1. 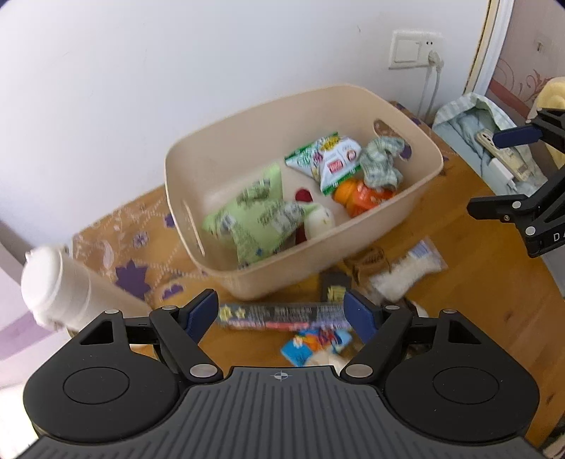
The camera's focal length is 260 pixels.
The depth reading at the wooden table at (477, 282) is 280 mm.
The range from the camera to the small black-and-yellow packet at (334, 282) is 309 mm.
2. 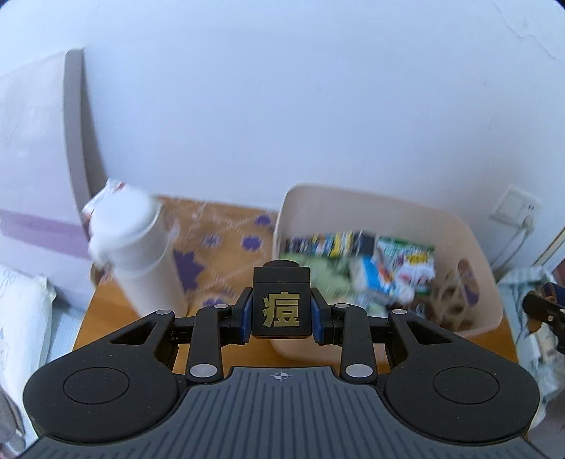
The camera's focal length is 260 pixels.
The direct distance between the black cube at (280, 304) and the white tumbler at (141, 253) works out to 128 mm.
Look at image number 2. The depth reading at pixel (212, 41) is 270 mm.
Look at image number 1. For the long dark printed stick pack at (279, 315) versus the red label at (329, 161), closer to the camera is the long dark printed stick pack.
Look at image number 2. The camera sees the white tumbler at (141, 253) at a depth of 185 mm.
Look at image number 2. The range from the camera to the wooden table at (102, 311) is 294 mm.
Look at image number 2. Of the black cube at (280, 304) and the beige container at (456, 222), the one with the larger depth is the beige container.
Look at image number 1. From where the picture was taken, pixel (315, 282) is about 316 mm away.
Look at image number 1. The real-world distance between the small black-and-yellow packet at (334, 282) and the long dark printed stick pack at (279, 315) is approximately 76 mm.
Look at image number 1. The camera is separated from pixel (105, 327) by 77 mm.
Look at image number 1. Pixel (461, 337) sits 73 mm from the camera.
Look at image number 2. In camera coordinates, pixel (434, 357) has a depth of 61 mm.
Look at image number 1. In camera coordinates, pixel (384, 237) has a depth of 340 mm.
